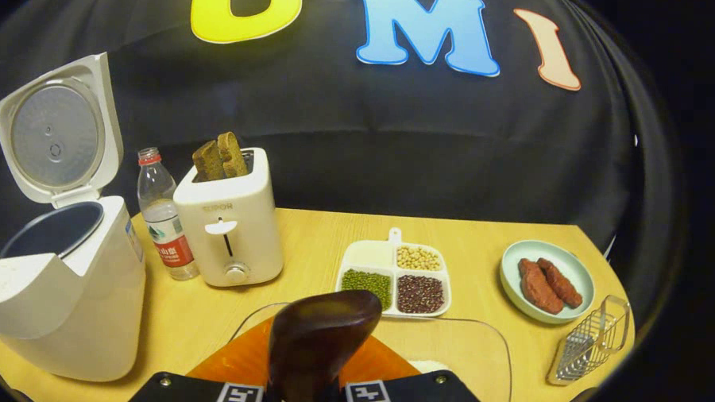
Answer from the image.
Estimate how far from the lens the wooden spoon at (314, 344) is.

Roughly 0.058 m.

depth from camera for the point at (245, 352)

Depth: 0.084 m.

I need to know which is nearer the camera, the point at (151, 162) or the point at (461, 71).

The point at (151, 162) is closest.

What's the distance from my viewpoint to the point at (380, 376)?

Depth: 0.077 m.

